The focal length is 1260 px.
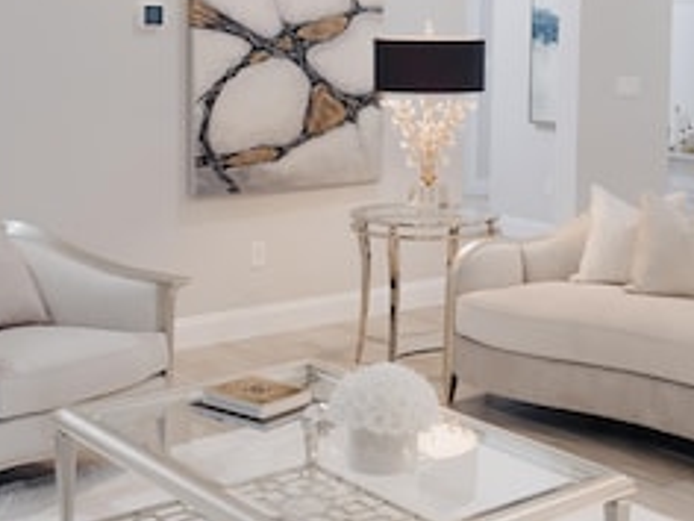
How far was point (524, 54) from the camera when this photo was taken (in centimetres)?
858

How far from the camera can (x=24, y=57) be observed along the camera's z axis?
5220mm

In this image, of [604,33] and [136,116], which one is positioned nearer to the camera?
[136,116]

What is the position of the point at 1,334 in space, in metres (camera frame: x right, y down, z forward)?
(-1.06, 0.22, 4.29)

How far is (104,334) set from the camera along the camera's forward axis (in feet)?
14.1

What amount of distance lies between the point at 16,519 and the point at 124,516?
1.20 ft

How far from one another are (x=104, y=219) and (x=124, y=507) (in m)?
1.79

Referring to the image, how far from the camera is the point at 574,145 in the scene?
23.2 feet

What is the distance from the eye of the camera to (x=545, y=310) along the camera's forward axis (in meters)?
4.62

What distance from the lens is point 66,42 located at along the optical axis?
17.4ft

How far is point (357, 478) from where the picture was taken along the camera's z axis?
126 inches

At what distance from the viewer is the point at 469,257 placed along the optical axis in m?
4.94

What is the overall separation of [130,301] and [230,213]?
1.52 m

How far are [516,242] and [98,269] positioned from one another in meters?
1.59

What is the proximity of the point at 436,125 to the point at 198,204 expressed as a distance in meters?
1.13

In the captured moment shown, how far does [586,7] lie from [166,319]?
355 cm

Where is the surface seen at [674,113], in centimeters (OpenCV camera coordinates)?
(238, -106, 896)

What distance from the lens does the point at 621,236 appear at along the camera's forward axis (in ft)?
15.8

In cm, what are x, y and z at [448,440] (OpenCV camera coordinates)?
(27, 47, 338)
